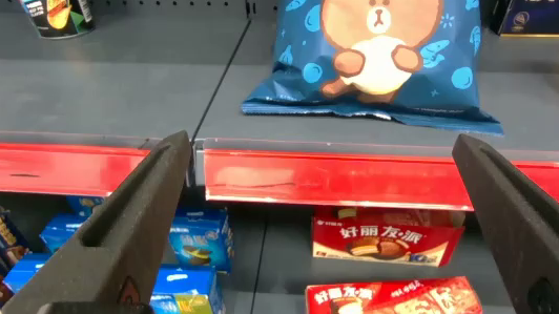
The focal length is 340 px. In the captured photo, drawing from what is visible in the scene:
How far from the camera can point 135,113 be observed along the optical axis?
0.31 meters

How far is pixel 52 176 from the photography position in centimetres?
29.1

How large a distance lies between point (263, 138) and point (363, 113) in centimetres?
8.7

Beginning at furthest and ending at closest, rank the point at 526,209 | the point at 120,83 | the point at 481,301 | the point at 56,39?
the point at 481,301 > the point at 56,39 > the point at 120,83 > the point at 526,209

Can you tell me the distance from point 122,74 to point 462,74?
32.5 cm

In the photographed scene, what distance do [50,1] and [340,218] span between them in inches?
20.34

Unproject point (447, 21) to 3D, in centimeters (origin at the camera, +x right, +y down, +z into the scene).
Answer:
(12.4, -10.1, 24.7)

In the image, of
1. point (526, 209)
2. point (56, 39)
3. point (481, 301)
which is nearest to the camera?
point (526, 209)

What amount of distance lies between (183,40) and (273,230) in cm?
42.8

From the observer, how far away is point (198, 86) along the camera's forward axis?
344 mm

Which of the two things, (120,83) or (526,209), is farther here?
(120,83)

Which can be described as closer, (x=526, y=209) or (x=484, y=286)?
(x=526, y=209)

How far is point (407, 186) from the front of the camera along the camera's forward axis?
26.5 cm

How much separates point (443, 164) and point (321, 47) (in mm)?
129

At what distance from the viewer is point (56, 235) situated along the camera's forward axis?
58.9cm

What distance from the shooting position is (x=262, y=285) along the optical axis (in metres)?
0.65

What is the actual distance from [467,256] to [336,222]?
0.28 meters

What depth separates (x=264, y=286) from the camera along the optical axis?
644 millimetres

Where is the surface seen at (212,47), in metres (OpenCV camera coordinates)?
(-0.079, -0.130, 0.414)

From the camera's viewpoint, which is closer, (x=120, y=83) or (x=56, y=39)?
(x=120, y=83)

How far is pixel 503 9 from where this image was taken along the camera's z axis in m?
0.42

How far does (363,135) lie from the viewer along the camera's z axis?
27.6 centimetres

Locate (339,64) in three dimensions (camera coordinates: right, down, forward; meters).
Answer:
(0.046, -0.070, 0.257)
